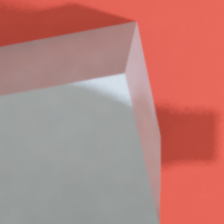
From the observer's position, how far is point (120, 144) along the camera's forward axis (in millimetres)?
123

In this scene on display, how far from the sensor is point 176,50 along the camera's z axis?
17.4 cm

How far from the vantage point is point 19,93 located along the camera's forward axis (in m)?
0.120

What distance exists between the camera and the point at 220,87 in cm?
17.8

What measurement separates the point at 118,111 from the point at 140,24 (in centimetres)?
6.1

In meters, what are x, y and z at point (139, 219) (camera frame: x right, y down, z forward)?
(0.008, 0.030, 0.131)

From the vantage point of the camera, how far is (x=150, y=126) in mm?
154

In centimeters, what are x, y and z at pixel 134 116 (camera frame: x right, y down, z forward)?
(0.6, 0.1, 12.1)

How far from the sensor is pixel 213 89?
0.178m

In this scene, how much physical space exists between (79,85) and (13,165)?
0.094 ft

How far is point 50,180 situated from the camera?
129mm

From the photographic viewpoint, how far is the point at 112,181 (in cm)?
12.8
